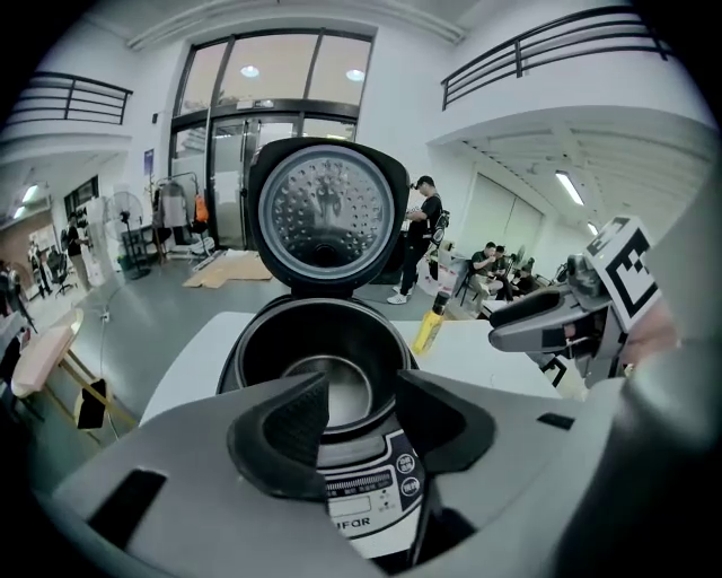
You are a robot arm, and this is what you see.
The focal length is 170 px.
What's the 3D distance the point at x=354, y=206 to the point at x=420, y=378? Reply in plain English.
The distance separating the point at x=354, y=206 and the point at x=420, y=378 is roughly 0.9 ft.

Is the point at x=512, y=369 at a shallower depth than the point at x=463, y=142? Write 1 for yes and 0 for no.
1

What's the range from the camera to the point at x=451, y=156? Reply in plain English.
The photo places the point at x=451, y=156 at a depth of 7.9 ft.

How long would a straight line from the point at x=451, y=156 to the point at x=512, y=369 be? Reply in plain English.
From the point at x=451, y=156 to the point at x=512, y=369 it is 11.5 ft.

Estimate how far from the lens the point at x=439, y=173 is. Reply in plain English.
Relative to the camera, the point at x=439, y=173 sits at a depth of 8.4 ft.

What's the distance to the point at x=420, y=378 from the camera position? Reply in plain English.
The distance between the lens and the point at x=420, y=378 is 0.3 ft.

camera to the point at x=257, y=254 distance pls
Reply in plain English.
The distance from the camera to the point at x=257, y=254 is 9.1 ft.

